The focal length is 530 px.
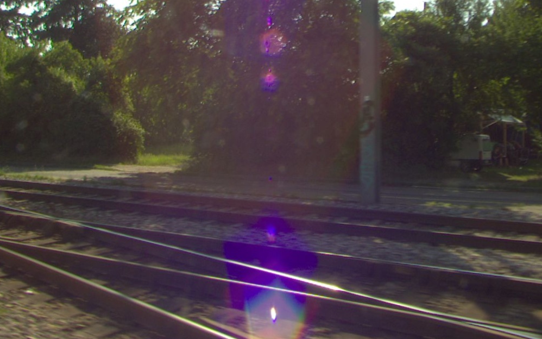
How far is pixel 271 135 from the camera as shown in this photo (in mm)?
20893

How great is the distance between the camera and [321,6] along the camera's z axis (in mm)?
20093

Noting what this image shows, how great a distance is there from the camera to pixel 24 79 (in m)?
28.5

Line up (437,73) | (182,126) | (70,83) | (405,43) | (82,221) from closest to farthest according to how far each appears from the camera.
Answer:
(82,221)
(405,43)
(437,73)
(182,126)
(70,83)

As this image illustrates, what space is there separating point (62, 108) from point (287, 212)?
20008 mm

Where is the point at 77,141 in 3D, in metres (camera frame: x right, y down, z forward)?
(-9.87, -1.38, 27.04)

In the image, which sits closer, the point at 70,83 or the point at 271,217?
the point at 271,217

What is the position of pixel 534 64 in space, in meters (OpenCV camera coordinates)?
(8.42, -3.21, 16.95)

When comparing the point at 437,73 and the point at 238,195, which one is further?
the point at 437,73

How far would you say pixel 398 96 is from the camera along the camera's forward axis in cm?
2071

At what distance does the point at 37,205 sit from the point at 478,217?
8.78 m

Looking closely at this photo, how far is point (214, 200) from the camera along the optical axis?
11.7m

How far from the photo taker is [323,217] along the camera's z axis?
33.5 feet

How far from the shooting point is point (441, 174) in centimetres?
1900

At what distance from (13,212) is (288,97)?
32.7 ft

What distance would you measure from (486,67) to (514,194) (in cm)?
559

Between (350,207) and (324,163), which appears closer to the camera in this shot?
(350,207)

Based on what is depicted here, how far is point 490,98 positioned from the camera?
21.4 metres

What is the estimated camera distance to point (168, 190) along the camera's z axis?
14007 millimetres

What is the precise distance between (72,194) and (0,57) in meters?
20.5

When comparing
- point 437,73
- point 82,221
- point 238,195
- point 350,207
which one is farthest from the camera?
point 437,73

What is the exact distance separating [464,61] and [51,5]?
135 ft

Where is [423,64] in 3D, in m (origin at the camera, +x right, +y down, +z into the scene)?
(5.03, -3.33, 17.45)
